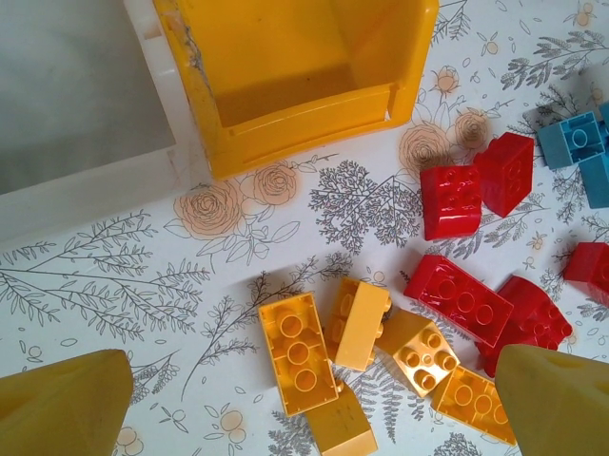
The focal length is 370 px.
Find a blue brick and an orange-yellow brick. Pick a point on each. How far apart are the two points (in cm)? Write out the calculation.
Blue brick: at (569, 142), depth: about 25.8 cm
Orange-yellow brick: at (354, 327), depth: about 20.5 cm
Gap in the image plane: about 19.6 cm
Depth gap = 25.8 - 20.5 = 5.3 cm
Total distance = sqrt(gap in the image plane^2 + depth gap^2) = sqrt(19.6^2 + 5.3^2) = 20.3 cm
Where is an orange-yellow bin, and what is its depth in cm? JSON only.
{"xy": [286, 76], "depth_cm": 23.0}
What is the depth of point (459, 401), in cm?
23.2
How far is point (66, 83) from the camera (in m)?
0.204
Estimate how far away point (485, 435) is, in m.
0.257
